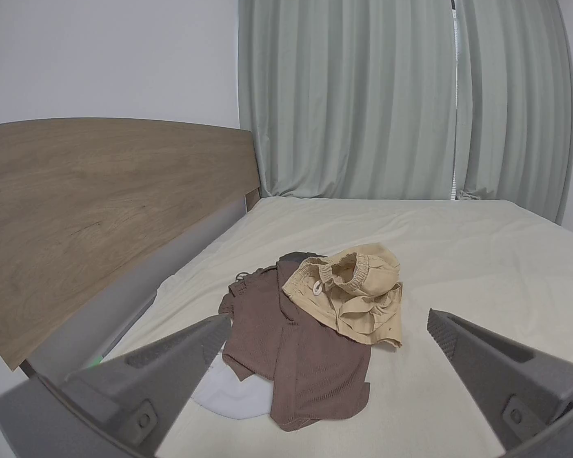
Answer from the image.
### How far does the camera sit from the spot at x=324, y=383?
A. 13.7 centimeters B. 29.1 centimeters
B

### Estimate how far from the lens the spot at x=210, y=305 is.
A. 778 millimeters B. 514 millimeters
B

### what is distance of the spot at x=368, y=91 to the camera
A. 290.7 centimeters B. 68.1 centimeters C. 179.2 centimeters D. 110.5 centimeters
D

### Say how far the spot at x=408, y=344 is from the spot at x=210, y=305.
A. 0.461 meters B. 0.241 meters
A

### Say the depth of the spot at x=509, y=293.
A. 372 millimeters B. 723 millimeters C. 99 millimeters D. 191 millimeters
A

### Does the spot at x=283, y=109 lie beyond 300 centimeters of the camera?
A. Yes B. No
B

